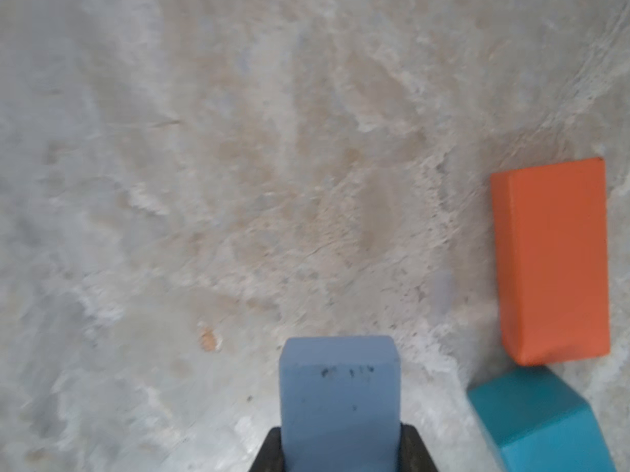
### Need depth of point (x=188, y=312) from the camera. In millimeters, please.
133 millimeters.

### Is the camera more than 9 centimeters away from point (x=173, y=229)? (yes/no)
Yes.

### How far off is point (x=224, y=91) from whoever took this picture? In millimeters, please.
123 millimeters.

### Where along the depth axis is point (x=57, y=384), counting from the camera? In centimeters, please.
14.1 centimeters.

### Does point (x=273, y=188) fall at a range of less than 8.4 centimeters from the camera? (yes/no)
No.

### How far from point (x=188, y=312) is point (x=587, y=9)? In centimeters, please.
16.8 centimeters.

